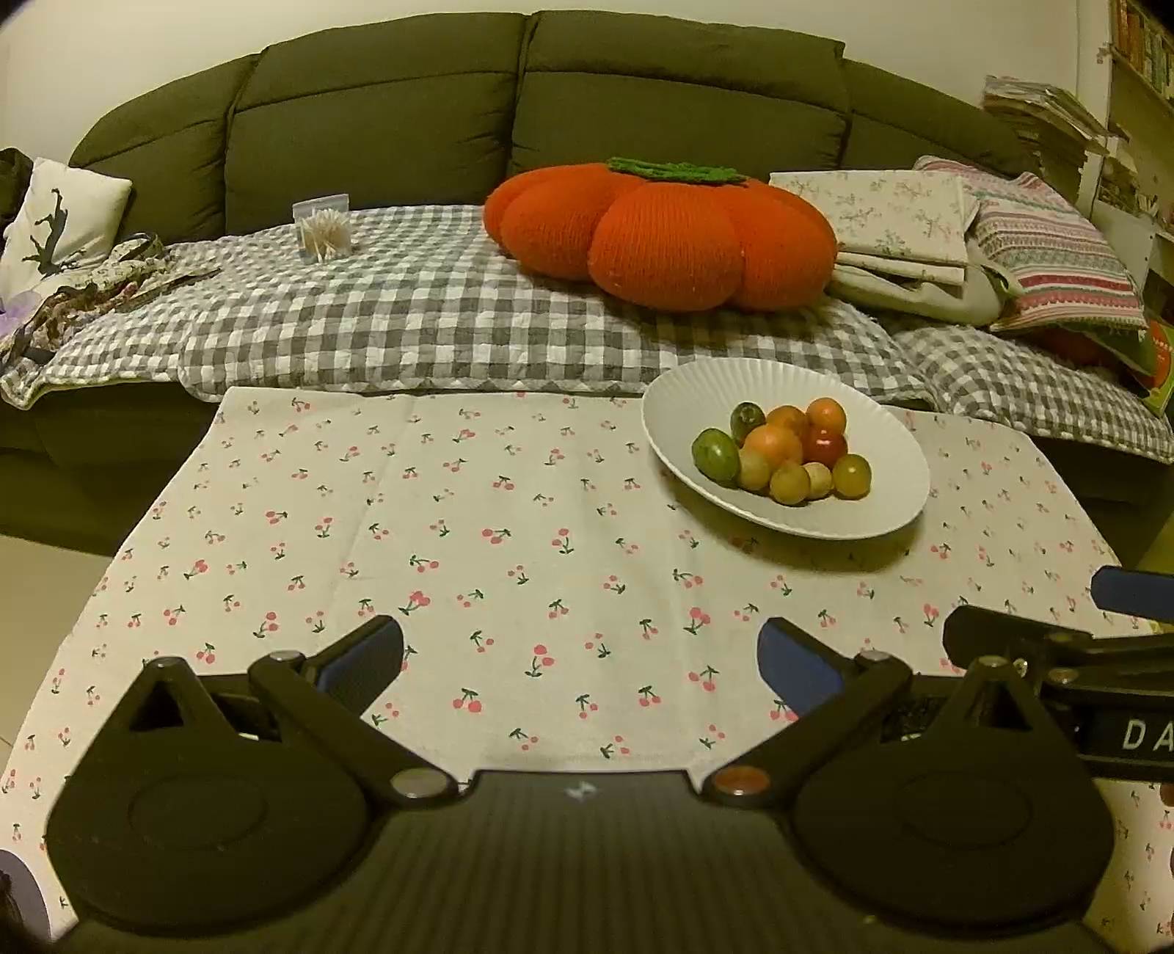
In the sentence 'the green fruit @ (715, 452) is ___ than the big orange pumpkin cushion @ (682, 236)', which word makes the sentence true, bigger or smaller? -> smaller
If a gripper can open just wide enough to grasp the big orange pumpkin cushion @ (682, 236), can it open wide enough to grasp the green fruit @ (715, 452)? -> yes
